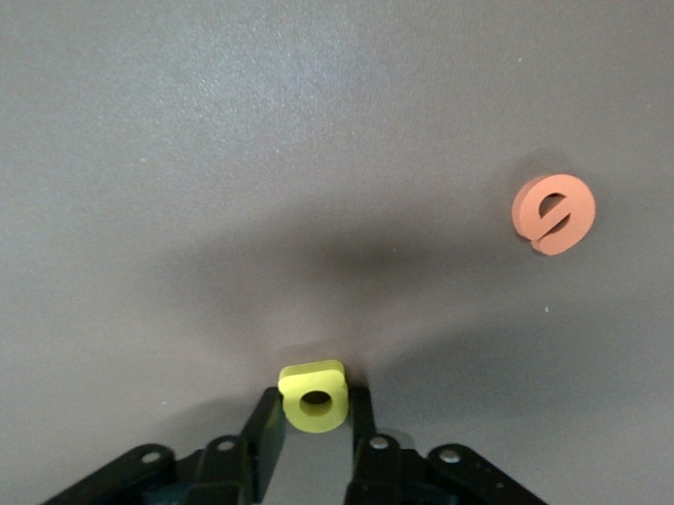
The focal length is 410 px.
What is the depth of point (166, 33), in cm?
12.9
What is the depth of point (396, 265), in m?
0.15
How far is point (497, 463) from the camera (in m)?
0.16
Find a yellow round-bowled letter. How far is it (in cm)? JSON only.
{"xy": [313, 396], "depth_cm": 15.7}
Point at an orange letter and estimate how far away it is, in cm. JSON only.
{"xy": [555, 214], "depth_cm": 13.7}
